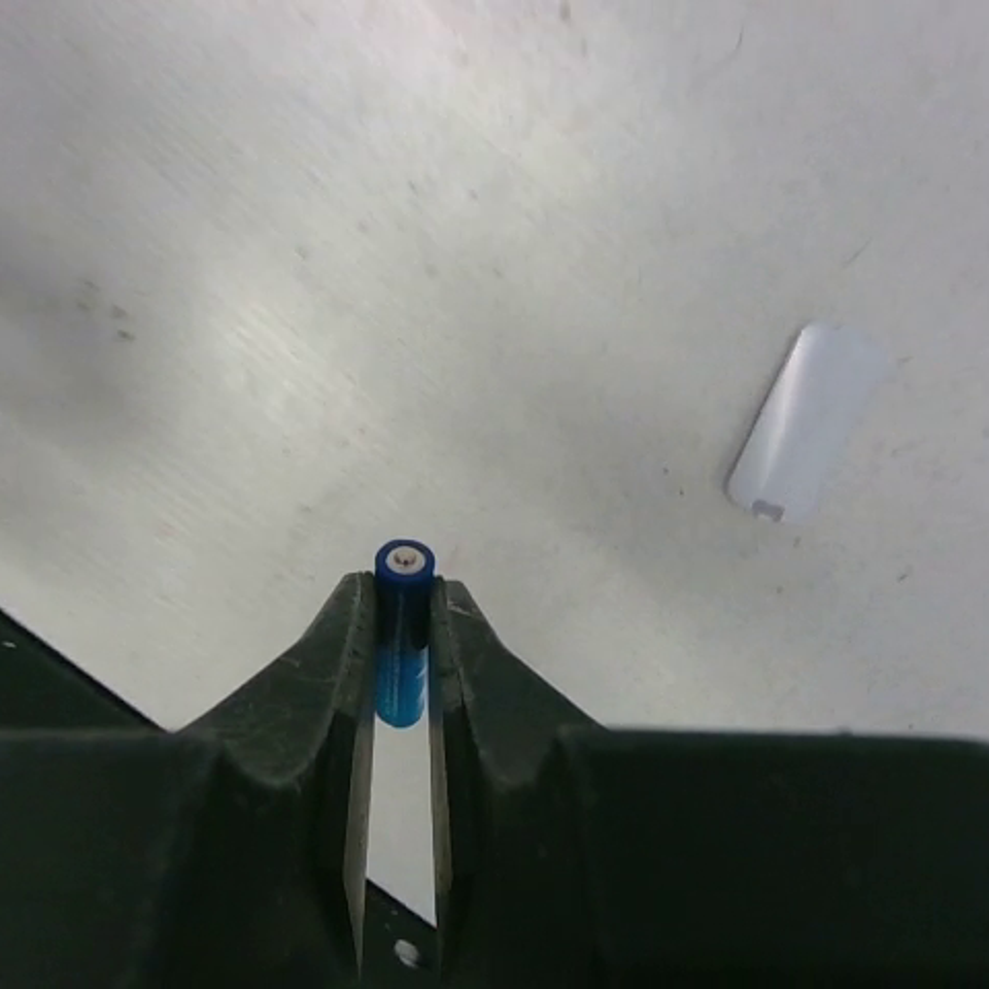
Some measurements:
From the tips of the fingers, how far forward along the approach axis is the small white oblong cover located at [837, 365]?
around 10.5 cm
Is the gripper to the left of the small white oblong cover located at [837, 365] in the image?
yep
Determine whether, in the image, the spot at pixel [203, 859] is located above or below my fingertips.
below
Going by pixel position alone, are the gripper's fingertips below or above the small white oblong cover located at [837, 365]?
below
